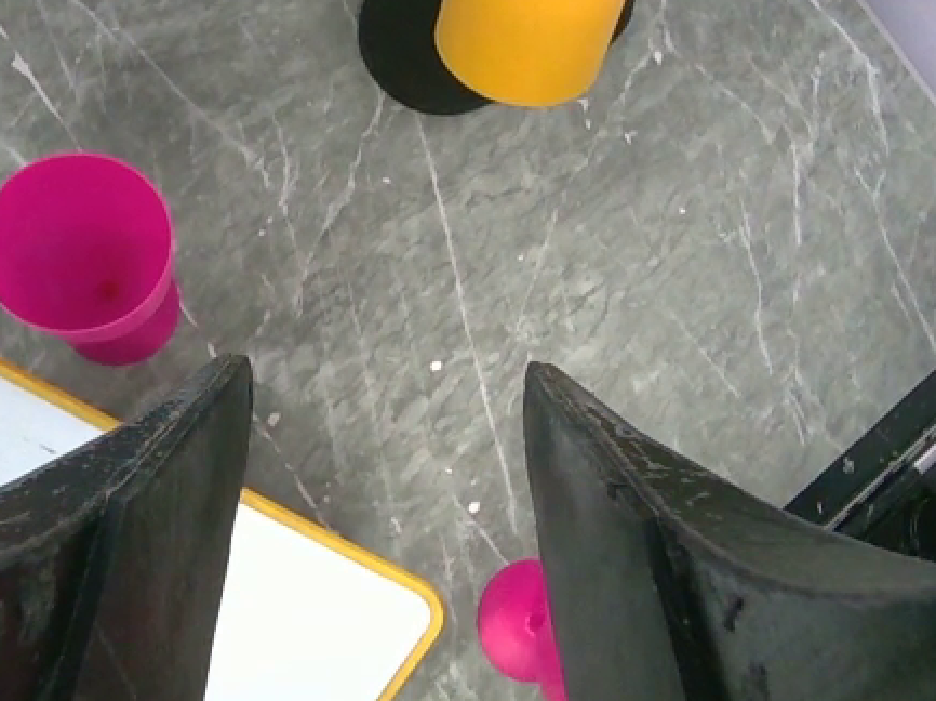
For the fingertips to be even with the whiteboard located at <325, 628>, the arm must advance 48 millimeters.
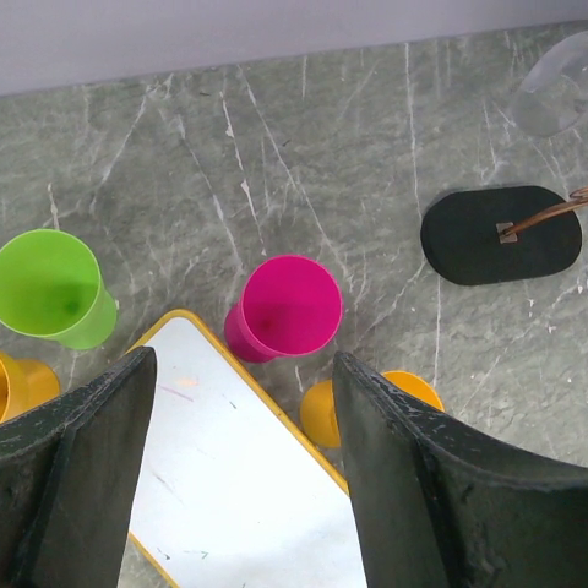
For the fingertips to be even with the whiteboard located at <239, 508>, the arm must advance 48 millimeters.
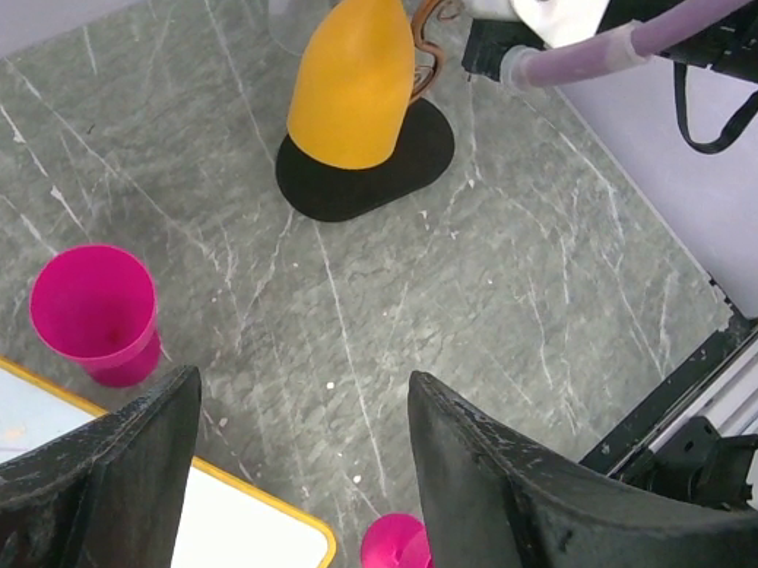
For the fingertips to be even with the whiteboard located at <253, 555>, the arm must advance 48 millimeters.
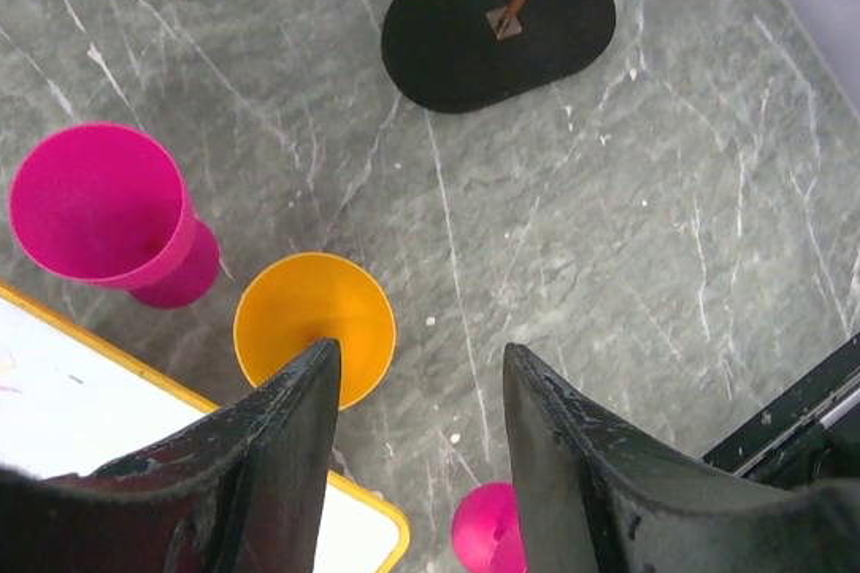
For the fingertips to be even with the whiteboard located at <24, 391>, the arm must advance 86 millimeters.
